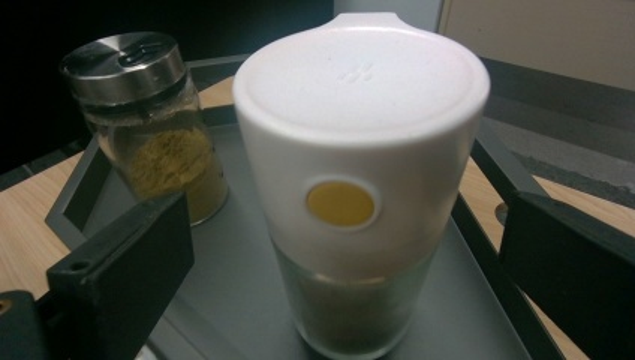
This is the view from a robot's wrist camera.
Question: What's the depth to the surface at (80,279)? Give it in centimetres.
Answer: 5.5 centimetres or so.

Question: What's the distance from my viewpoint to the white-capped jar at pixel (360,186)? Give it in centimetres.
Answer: 7.8 centimetres, roughly.

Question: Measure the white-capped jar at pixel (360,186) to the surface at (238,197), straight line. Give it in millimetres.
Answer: It's about 162 millimetres.

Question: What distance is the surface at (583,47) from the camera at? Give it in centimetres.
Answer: Roughly 104.4 centimetres from the viewpoint.

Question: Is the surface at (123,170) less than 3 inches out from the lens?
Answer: no

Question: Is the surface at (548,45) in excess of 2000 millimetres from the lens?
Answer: no

